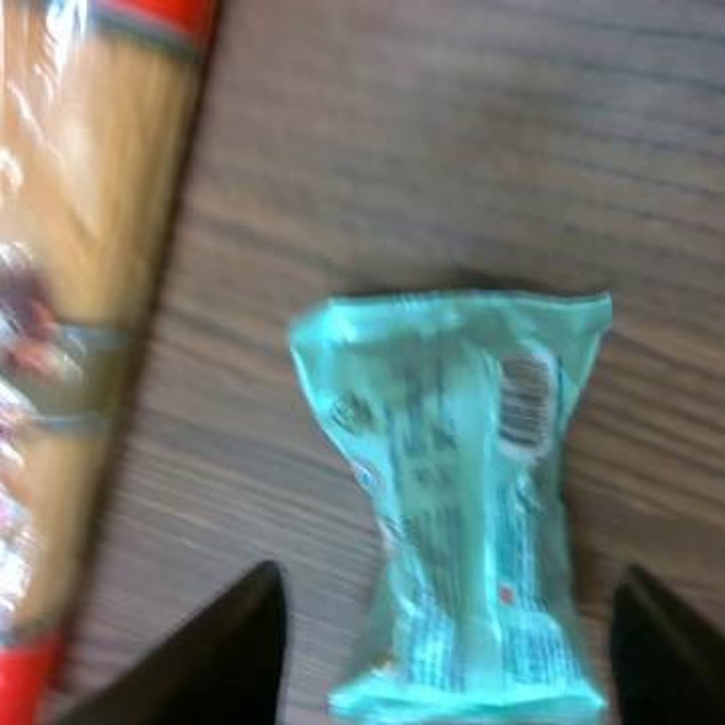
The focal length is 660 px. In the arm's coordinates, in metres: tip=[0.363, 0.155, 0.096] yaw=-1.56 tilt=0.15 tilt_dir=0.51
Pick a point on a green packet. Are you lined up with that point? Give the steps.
Green packet: at (444, 373)
Spot straight below the gripper: (466, 418)
Offset right in the picture ~ -0.006 m
Offset up in the picture ~ 0.010 m
Picture right, in the arm's axes = (cos(yaw), sin(yaw)) = (cos(-1.56), sin(-1.56)) = (0.011, -1.000)
Picture up, in the arm's axes = (-sin(yaw), cos(yaw)) = (1.000, 0.011)
Move = offset right * picture right + offset up * picture up = -0.006 * (0.011, -1.000) + 0.010 * (1.000, 0.011) = (0.010, 0.006) m
Target = tip + move = (0.363, 0.155) + (0.010, 0.006) = (0.373, 0.161) m
Length of the move = sqrt(0.010**2 + 0.006**2) = 0.012 m
Lined up (within 0.02 m)? 0.012 < 0.02, so yes
